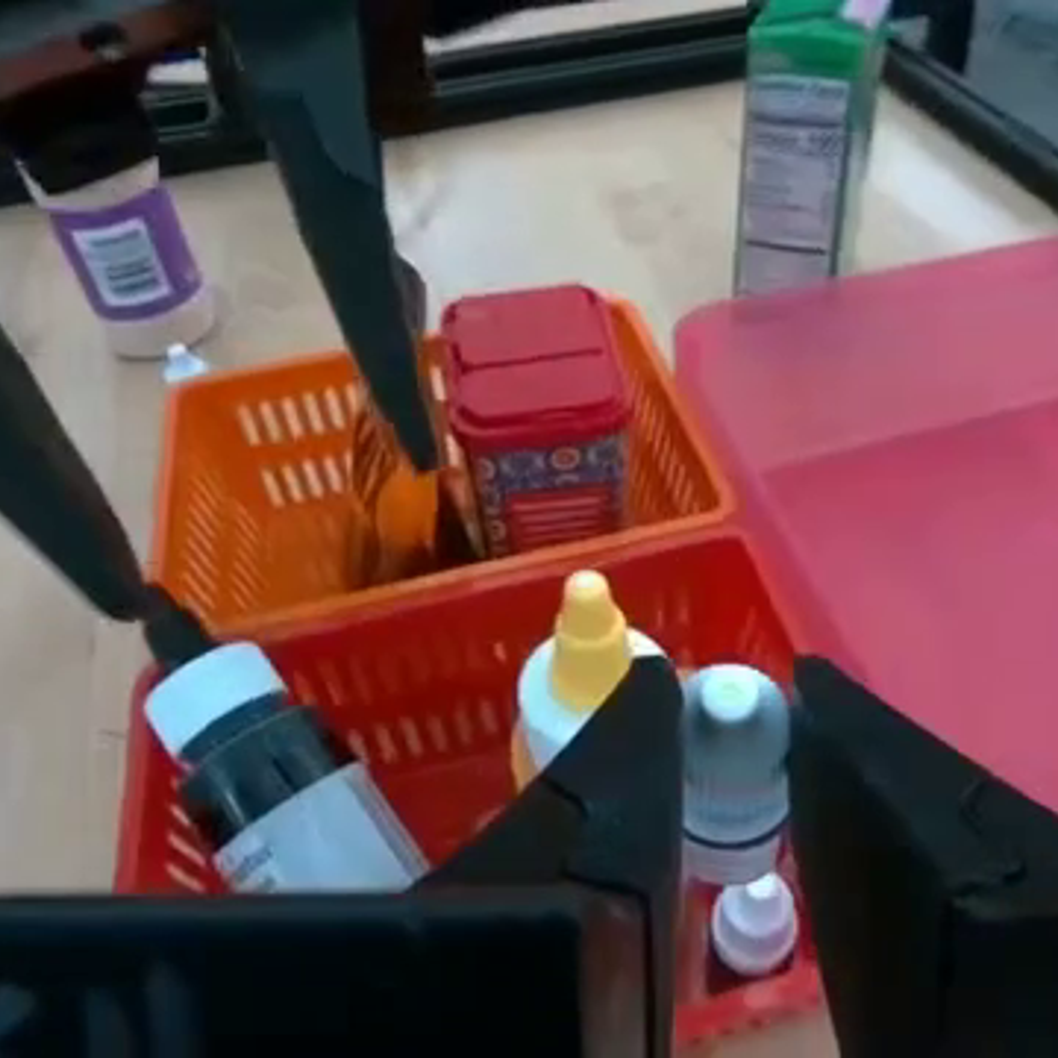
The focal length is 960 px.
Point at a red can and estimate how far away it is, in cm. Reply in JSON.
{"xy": [533, 368], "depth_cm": 25.0}
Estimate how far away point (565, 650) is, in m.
0.15
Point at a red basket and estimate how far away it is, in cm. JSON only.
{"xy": [404, 665], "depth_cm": 23.5}
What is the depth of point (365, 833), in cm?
19.5
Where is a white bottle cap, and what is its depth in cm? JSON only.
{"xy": [227, 677], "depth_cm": 20.2}
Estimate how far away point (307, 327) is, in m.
0.42
